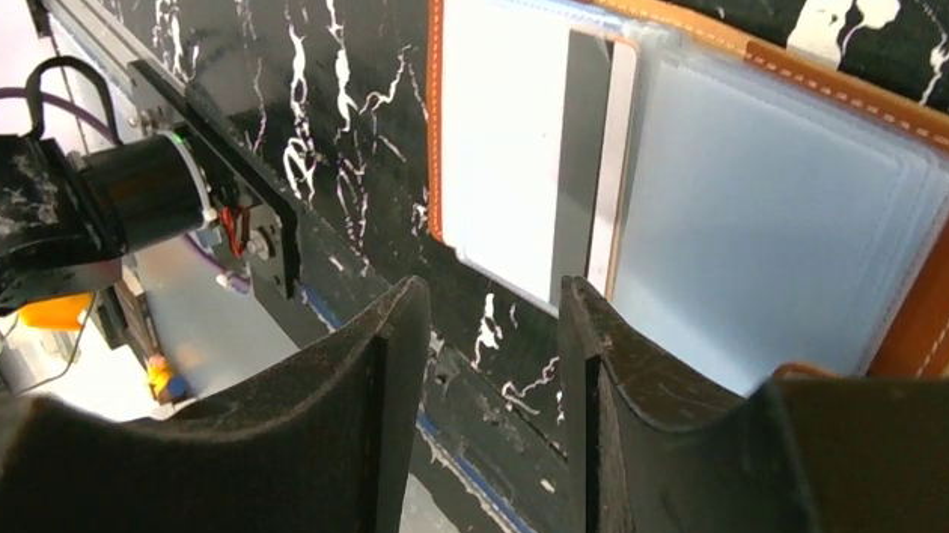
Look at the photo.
(1) How far are the pincers' tips from the card holder at column 806, row 231?
Solution: 2.7 inches
